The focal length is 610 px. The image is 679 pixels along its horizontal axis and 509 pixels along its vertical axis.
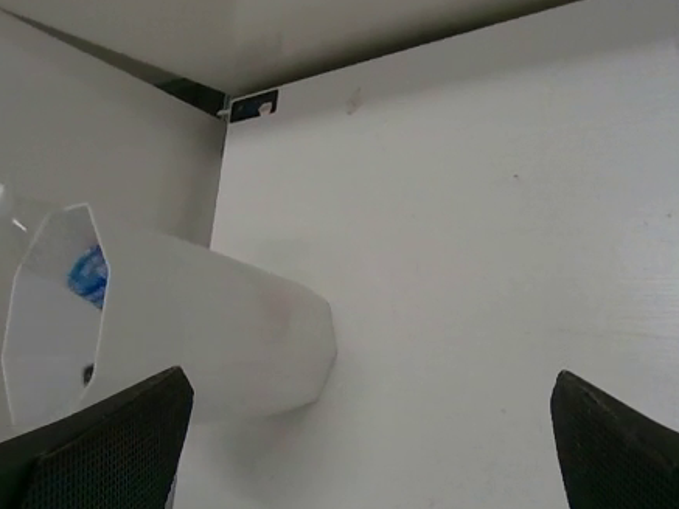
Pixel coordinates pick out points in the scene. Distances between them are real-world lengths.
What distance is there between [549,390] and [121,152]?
0.681 metres

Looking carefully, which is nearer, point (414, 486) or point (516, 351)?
point (516, 351)

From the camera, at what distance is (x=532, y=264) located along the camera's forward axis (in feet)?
1.815

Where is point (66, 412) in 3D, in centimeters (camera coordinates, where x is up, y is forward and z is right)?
(-15.2, 59.3, -26.1)

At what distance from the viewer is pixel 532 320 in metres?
0.541

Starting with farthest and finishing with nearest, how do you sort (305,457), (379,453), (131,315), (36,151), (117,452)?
(36,151)
(305,457)
(379,453)
(131,315)
(117,452)

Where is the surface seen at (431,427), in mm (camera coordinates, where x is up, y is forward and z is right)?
(-174, 595, 92)

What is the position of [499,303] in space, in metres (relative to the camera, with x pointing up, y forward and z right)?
(-0.047, 0.570, 0.153)

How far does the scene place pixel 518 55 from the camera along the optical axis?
0.612 metres

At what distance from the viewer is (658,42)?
20.18 inches

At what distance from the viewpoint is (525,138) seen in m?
0.587

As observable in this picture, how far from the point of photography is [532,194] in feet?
1.866

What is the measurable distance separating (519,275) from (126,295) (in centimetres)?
34.5

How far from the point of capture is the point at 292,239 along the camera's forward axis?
80.3cm

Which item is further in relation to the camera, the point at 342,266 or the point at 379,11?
the point at 342,266

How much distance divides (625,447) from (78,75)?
898mm

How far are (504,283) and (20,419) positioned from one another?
47.0 centimetres

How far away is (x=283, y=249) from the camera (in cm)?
81.5

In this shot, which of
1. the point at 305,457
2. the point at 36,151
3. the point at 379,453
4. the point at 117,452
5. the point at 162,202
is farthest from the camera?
the point at 162,202

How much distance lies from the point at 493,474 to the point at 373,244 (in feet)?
0.944

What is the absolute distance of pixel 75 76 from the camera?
857 millimetres

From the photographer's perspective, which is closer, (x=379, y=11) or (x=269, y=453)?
(x=379, y=11)

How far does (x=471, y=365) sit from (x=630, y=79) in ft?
0.966
